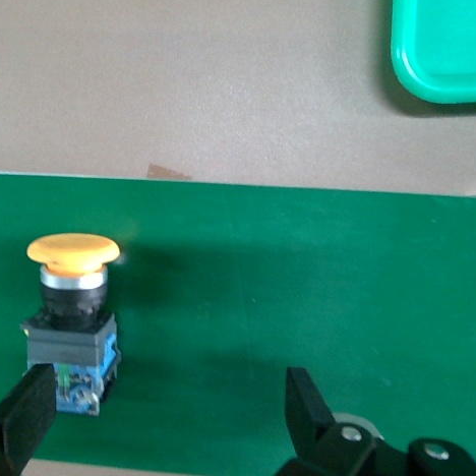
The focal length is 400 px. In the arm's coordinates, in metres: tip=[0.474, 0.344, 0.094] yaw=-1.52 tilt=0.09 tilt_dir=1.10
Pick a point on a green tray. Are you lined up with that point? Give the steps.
Green tray: at (456, 38)
Going straight down, the gripper lands at: (181, 352)
Offset right in the image: about 0.160 m
Offset up in the image: about 0.170 m
Image right, in the arm's axes = (cos(yaw), sin(yaw)) = (cos(-1.52), sin(-1.52)) = (0.051, -0.999)
Image up, in the arm's axes = (-sin(yaw), cos(yaw)) = (0.999, 0.051)
Move = offset right * image right + offset up * image up = 0.160 * (0.051, -0.999) + 0.170 * (0.999, 0.051) = (0.178, -0.151) m
New position = tip + move = (0.474, 0.344) + (0.178, -0.151) = (0.652, 0.193) m
Length of the move = sqrt(0.178^2 + (-0.151)^2) = 0.233 m
Lined up (within 0.02 m)? 0.233 >= 0.02, so no
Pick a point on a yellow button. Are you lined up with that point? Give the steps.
Yellow button: at (69, 254)
Going straight down, the gripper lands at: (181, 352)
Offset right in the image: about -0.043 m
Offset up in the image: about 0.051 m
Image right, in the arm's axes = (cos(yaw), sin(yaw)) = (cos(-1.52), sin(-1.52)) = (0.051, -0.999)
Image up, in the arm's axes = (-sin(yaw), cos(yaw)) = (0.999, 0.051)
Move = offset right * image right + offset up * image up = -0.043 * (0.051, -0.999) + 0.051 * (0.999, 0.051) = (0.049, 0.046) m
New position = tip + move = (0.474, 0.344) + (0.049, 0.046) = (0.523, 0.390) m
Length of the move = sqrt(0.049^2 + 0.046^2) = 0.067 m
Lined up (within 0.02 m)? 0.067 >= 0.02, so no
